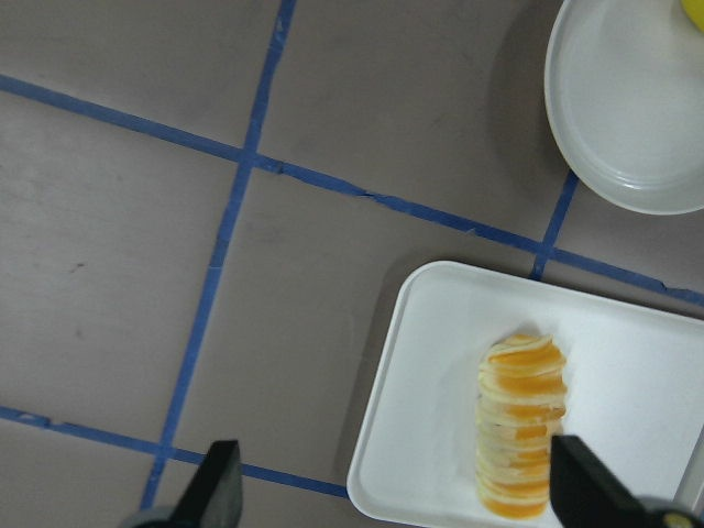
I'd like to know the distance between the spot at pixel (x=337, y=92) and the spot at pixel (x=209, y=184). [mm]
112
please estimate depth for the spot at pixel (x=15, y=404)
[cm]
38.7
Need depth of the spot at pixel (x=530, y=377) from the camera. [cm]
37.5
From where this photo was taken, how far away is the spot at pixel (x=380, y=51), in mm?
360
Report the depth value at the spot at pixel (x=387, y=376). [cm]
40.6
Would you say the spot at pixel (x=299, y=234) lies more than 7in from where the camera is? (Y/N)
Y
